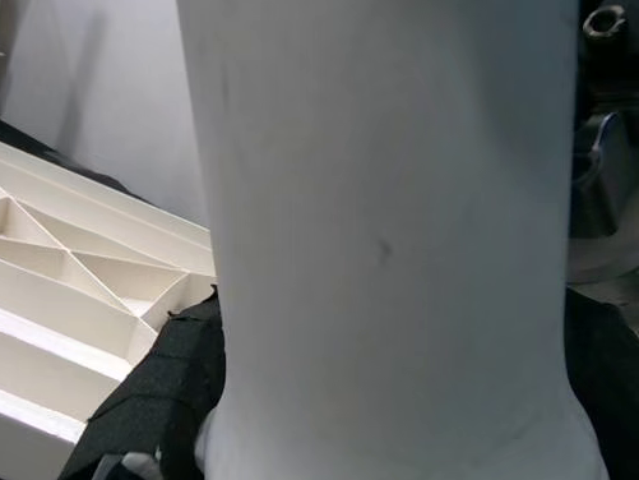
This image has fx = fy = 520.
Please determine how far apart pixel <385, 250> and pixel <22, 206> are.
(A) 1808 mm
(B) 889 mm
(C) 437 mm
(C)
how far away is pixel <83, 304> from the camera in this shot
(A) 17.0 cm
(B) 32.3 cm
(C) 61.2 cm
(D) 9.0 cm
(B)
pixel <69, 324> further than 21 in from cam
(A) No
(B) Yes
(A)
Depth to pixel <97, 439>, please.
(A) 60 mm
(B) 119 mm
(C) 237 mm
(A)
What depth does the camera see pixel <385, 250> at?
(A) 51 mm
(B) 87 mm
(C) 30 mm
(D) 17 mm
(A)
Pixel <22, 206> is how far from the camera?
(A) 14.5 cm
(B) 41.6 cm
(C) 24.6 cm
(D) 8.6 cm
(B)
